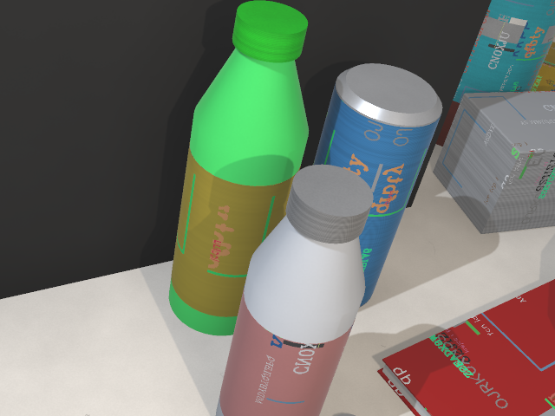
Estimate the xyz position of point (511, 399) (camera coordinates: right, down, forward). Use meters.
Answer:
(0.120, 0.099, 0.388)

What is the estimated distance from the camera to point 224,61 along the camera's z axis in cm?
36.1

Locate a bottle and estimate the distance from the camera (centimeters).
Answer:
(299,299), 28.0 centimeters

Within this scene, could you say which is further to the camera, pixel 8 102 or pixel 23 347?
pixel 23 347

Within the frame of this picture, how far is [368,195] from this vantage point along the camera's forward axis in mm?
275

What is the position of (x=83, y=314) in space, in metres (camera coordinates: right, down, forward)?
(-0.101, 0.055, 0.392)

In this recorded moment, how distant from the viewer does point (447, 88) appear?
456 millimetres

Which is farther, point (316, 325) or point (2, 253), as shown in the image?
point (2, 253)

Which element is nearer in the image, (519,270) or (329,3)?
(329,3)

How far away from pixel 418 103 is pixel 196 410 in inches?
7.07

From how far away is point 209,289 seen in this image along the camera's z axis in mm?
377

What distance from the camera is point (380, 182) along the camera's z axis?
365 mm

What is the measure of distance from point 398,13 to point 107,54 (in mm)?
157

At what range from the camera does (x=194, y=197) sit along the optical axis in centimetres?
35.1

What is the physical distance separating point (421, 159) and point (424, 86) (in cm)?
3.6

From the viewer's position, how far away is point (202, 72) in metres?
0.359

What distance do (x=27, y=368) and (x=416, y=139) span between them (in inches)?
8.44

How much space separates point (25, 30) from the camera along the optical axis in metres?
0.303
